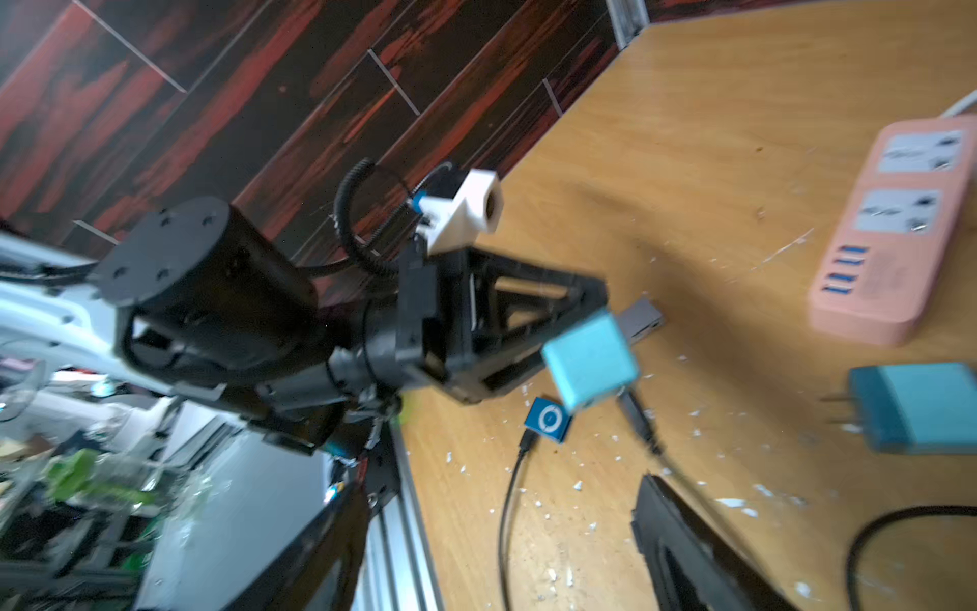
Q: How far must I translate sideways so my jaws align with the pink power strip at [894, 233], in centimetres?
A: right by 25.5 centimetres
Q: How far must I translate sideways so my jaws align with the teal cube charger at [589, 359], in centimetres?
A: right by 4.0 centimetres
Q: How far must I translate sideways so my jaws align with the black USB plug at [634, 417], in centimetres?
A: right by 11.4 centimetres
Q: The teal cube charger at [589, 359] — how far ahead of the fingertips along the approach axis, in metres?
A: 0.059 metres
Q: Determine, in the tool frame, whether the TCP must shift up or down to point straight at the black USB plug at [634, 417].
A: down
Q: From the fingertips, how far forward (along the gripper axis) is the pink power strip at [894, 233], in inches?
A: 6.0 inches
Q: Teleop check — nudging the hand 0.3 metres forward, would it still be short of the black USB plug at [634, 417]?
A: no
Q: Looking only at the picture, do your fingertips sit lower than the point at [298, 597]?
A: no
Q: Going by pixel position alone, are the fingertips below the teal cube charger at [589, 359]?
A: yes
